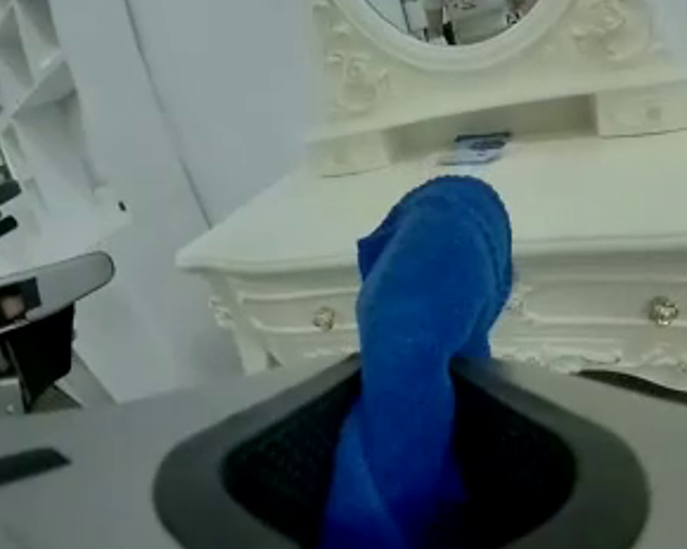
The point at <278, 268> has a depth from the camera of 468 mm.
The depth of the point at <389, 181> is 589 mm.
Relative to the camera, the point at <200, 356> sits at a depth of 1237 mm.
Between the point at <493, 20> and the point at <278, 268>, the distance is 594 mm.
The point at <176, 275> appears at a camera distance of 1156 mm.
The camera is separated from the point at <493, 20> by 519 mm.
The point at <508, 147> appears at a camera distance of 538 mm.
